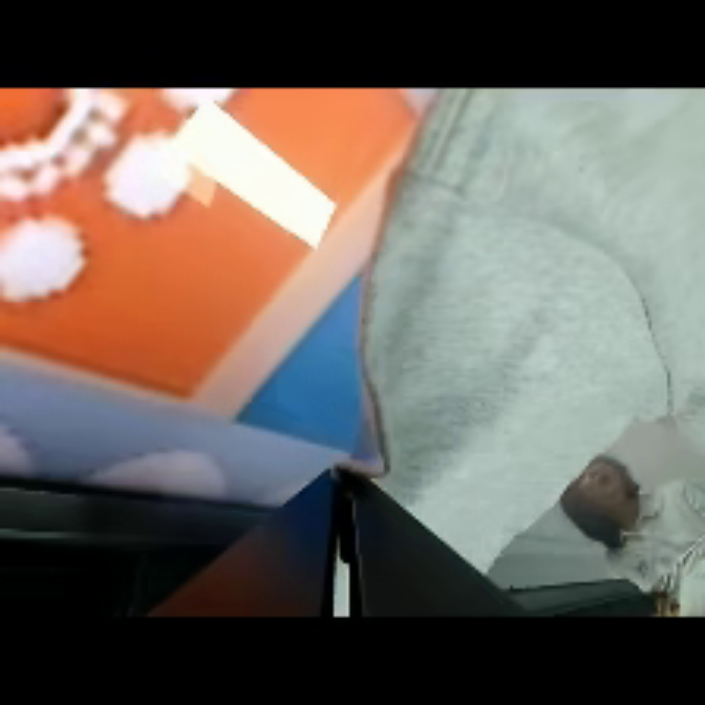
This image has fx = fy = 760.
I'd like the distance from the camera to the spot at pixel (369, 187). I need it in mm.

It's 141 millimeters away.

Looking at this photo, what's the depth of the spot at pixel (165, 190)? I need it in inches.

4.5 inches.

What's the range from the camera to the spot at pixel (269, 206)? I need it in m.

The camera is 0.130 meters from the spot at pixel (269, 206).

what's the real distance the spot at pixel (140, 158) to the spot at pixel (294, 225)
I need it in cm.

I'd say 3.5 centimeters.

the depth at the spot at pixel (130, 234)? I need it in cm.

11.6 centimeters or so.

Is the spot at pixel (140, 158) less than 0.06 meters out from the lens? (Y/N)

N

